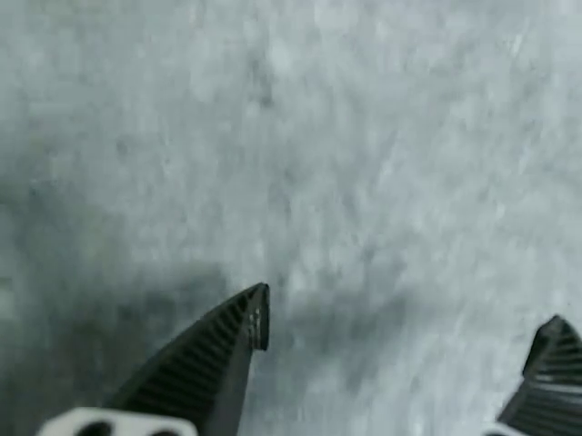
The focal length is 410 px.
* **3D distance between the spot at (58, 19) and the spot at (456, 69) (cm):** 17.3
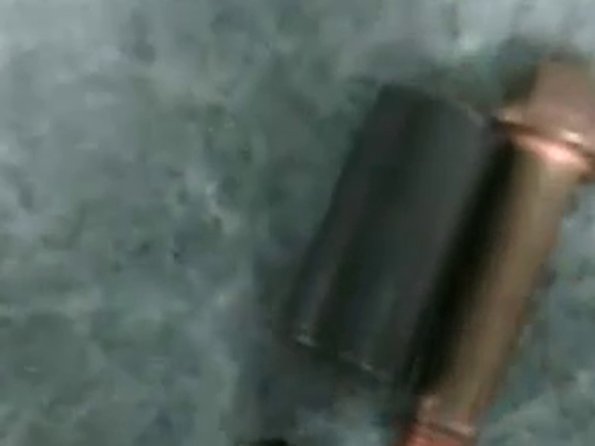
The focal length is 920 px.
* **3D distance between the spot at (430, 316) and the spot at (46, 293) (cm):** 5.0
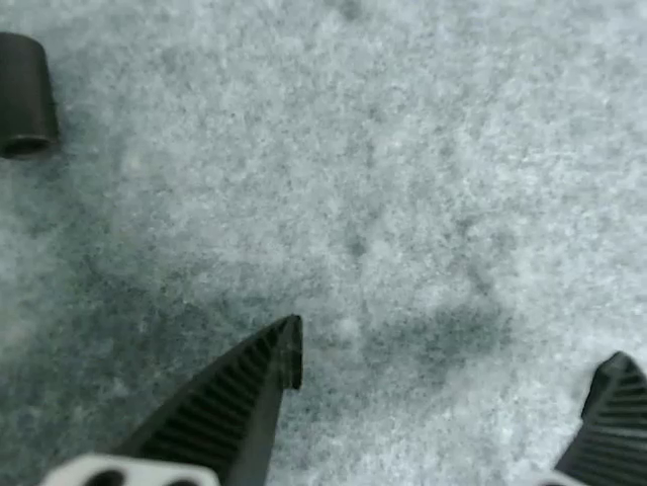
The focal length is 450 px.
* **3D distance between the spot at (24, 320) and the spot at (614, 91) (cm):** 19.2
